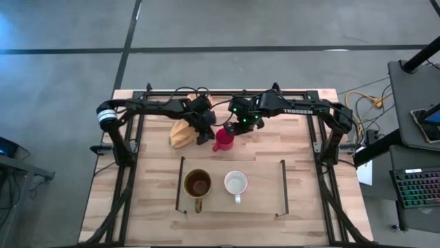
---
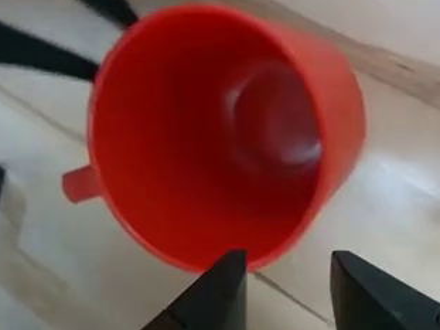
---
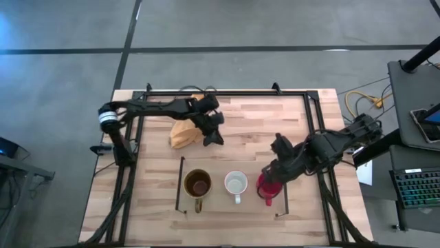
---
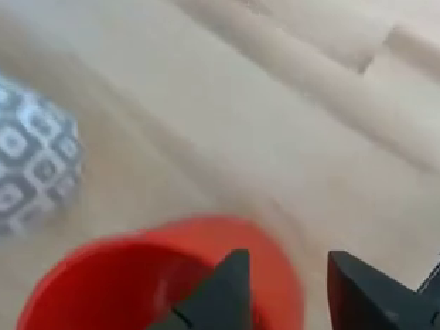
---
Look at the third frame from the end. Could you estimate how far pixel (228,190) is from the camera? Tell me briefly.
About 0.205 m.
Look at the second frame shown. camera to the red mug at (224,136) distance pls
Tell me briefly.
Close to 0.222 m.
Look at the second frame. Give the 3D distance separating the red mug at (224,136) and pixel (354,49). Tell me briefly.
Looks like 0.072 m.
